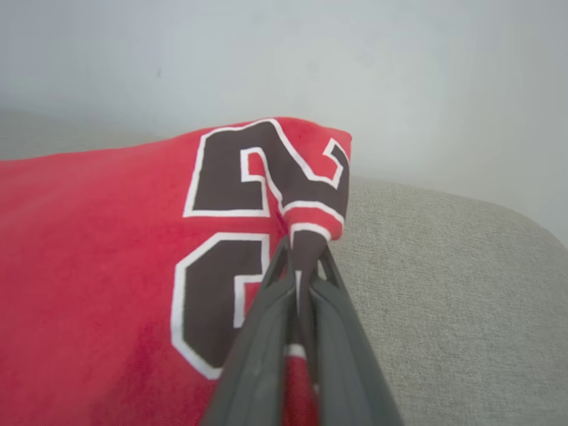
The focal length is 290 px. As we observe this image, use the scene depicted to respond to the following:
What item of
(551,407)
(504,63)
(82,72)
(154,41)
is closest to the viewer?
(551,407)

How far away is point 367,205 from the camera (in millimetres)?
246

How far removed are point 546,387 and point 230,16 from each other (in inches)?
16.15

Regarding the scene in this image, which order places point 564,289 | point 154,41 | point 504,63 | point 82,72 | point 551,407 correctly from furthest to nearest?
1. point 82,72
2. point 154,41
3. point 504,63
4. point 564,289
5. point 551,407

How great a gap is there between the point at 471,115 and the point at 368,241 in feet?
0.800

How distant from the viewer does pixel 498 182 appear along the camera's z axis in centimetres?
37.3

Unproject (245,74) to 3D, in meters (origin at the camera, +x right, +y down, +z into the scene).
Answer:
(-0.043, -0.160, 0.353)

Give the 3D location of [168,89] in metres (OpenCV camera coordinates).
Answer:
(-0.141, -0.152, 0.382)

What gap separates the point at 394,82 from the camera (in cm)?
32.6

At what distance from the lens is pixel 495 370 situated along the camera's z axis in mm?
142

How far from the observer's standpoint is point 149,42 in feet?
1.150

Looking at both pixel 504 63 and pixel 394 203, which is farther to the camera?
pixel 504 63

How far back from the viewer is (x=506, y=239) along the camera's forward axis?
239mm

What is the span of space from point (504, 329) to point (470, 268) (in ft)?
0.162

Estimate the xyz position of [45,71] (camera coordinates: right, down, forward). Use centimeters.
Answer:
(-30.0, -17.8, 39.3)

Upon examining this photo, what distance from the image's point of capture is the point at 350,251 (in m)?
0.199

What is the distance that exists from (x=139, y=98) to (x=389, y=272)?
378 millimetres

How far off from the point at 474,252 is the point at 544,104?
0.766 ft

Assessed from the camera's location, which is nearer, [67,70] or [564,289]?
[564,289]

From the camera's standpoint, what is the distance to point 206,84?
369 millimetres

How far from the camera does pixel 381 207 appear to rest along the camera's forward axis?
0.246 metres

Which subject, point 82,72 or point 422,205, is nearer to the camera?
point 422,205

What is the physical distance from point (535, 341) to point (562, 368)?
20 millimetres
